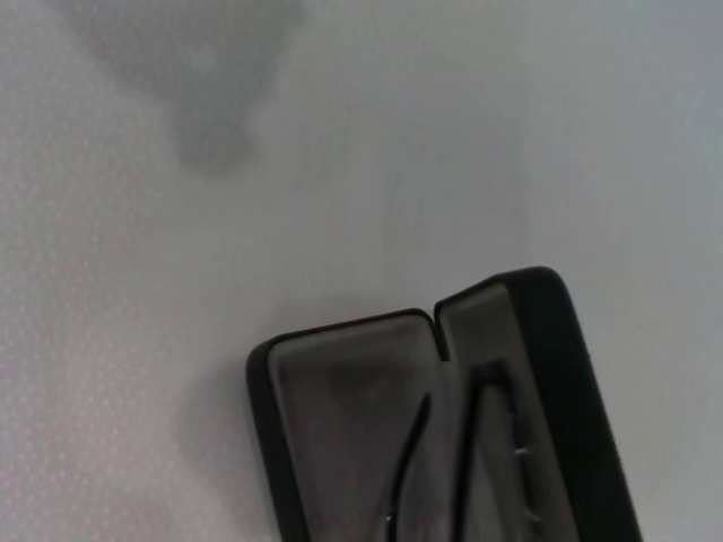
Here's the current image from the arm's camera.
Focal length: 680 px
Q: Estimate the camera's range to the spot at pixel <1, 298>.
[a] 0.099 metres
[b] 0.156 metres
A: b
